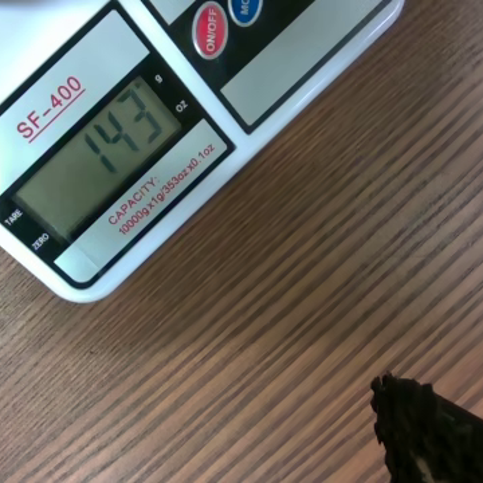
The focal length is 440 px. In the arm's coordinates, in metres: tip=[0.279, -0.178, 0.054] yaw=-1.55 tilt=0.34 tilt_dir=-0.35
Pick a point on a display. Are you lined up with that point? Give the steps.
Display: at (134, 125)
Going straight down, the gripper lands at: (161, 308)
Error right in the image ≈ -0.009 m
Error up in the image ≈ 0.063 m
Image right, in the arm's axes = (cos(yaw), sin(yaw)) = (cos(-1.55), sin(-1.55)) = (0.021, -1.000)
Image up, in the arm's axes = (-sin(yaw), cos(yaw)) = (1.000, 0.021)
Move = error right * image right + error up * image up = -0.009 * (0.021, -1.000) + 0.063 * (1.000, 0.021) = (0.063, 0.010) m
Target = tip + move = (0.279, -0.178) + (0.063, 0.010) = (0.342, -0.168) m
Distance to move = sqrt(0.063^2 + 0.010^2) = 0.064 m
Lined up (within 0.02 m)? 0.064 >= 0.02, so no
